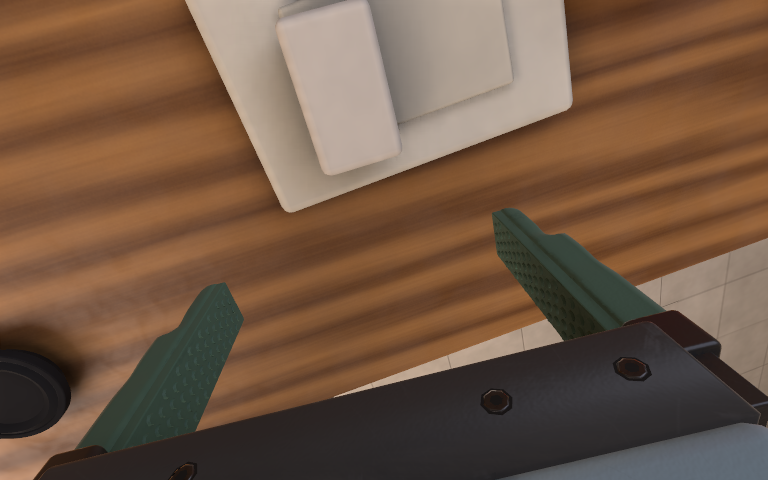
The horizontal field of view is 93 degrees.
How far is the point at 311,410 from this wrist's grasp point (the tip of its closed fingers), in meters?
0.091

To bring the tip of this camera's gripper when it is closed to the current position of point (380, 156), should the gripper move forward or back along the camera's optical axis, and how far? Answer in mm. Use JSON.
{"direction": "forward", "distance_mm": 106}

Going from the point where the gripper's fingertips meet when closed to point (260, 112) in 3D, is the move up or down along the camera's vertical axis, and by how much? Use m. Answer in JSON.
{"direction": "up", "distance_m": 0.106}

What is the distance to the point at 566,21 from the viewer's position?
0.321m

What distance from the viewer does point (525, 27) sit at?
0.943 ft

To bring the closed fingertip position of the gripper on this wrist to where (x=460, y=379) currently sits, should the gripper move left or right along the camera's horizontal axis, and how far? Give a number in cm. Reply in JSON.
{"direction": "right", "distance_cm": 2.1}

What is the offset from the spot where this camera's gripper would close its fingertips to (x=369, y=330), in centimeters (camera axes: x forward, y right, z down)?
(24.9, -0.7, 8.7)

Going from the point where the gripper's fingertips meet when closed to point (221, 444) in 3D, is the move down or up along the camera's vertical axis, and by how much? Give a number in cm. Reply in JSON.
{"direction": "down", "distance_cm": 2.3}

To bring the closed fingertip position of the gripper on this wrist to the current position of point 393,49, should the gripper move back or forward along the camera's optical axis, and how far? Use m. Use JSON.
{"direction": "forward", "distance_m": 0.118}

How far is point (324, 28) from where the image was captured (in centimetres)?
22.2

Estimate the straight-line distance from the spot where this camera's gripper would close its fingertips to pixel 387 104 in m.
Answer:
0.139

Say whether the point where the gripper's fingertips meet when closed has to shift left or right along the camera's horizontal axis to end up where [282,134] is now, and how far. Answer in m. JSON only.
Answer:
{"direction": "left", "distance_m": 0.069}

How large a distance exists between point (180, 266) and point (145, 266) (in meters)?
0.029

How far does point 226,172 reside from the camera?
312 millimetres

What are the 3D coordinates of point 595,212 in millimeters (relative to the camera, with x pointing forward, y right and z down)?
(402, 231, -30)

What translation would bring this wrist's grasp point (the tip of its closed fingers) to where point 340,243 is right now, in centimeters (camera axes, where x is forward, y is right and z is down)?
(20.4, -3.3, -0.8)

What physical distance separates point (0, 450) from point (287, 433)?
0.511 m

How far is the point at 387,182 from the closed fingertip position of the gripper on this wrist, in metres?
0.202

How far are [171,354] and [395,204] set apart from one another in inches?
10.29

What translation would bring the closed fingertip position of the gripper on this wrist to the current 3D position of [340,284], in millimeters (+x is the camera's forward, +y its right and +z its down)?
(221, -35, 34)
